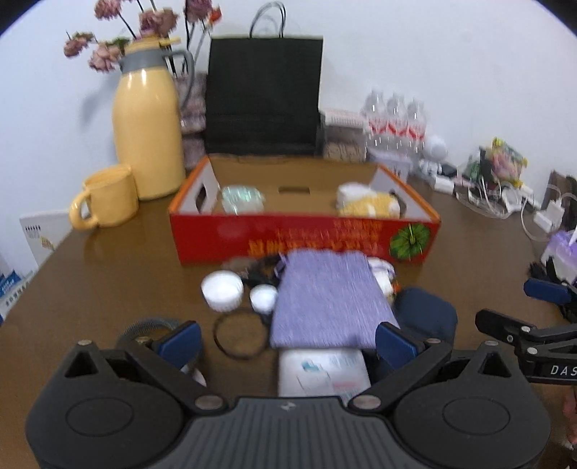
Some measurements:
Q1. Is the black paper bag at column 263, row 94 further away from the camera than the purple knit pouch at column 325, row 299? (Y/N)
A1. Y

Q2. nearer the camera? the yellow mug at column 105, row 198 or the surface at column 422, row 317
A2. the surface at column 422, row 317

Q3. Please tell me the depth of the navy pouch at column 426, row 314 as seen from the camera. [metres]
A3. 0.226 m

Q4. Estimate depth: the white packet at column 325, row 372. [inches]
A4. 6.6 in

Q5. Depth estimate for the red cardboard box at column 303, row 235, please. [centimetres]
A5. 29.5 cm

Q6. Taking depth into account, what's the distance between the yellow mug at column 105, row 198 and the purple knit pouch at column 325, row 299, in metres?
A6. 0.375 m

